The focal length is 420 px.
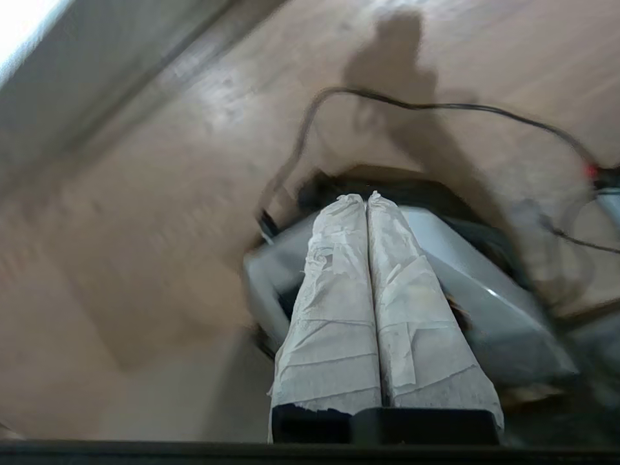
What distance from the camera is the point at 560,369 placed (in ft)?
2.660

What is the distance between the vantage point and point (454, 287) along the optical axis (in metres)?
0.746

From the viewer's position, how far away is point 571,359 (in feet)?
2.659

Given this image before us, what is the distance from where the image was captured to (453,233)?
0.711 metres

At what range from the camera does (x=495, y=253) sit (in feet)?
2.468

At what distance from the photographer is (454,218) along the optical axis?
2.325ft

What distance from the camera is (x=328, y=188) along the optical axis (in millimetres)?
890
